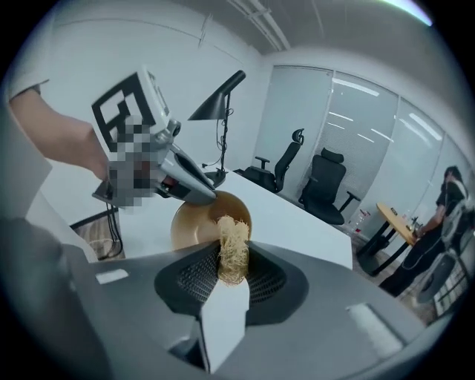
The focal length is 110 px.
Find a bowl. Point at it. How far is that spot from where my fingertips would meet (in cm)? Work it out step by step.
Where the fingertips would meet: pixel (229, 239), depth ≈ 10.7 cm
Bowl: pixel (194, 223), depth ≈ 17.7 cm
Ahead = object depth - fingertip depth = 17.7 - 10.7 = 7.0 cm
Right of the fingertips ≈ -6.4 cm
Down from the fingertips ≈ 0.9 cm
Total distance = √(ahead² + right² + down²) = √(7.0² + (-6.4)² + 0.9²) = 9.5 cm
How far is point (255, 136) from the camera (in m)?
2.07
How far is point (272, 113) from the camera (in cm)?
177.6
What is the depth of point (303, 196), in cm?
122.4
